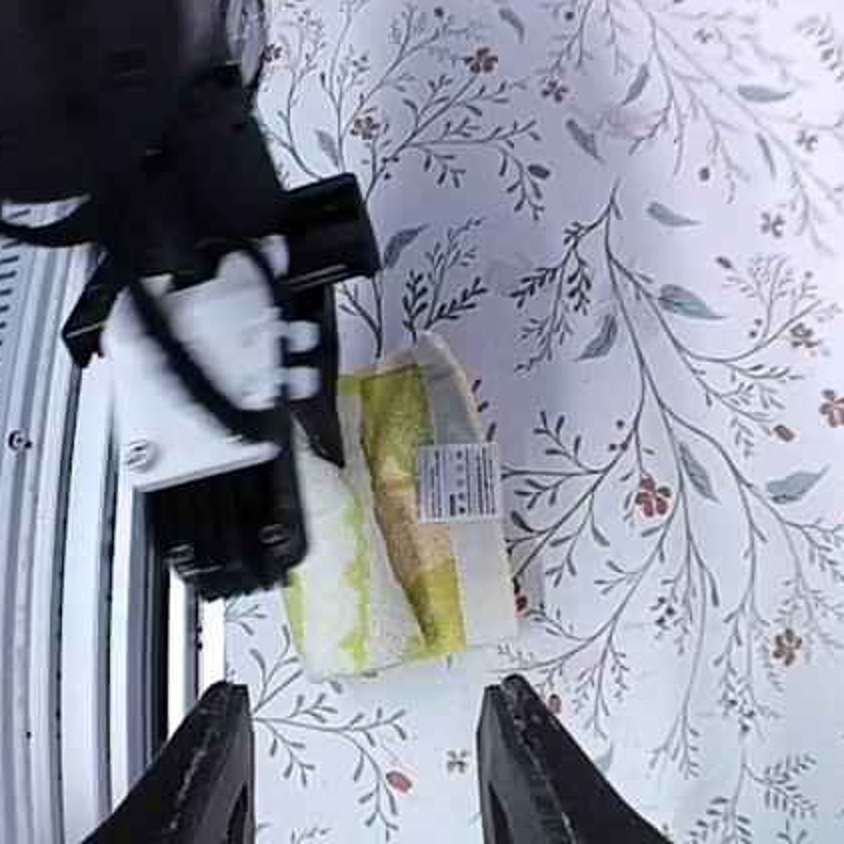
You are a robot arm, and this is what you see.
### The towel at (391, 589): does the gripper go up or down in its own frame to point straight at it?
Down

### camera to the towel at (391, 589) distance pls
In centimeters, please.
Approximately 23.3cm

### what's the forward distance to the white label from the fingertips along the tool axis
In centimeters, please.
Approximately 15.9cm

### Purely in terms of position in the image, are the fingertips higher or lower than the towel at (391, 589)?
Lower

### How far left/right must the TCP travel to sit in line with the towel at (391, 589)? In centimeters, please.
Right 1.1cm

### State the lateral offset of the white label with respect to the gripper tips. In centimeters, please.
Right 4.0cm

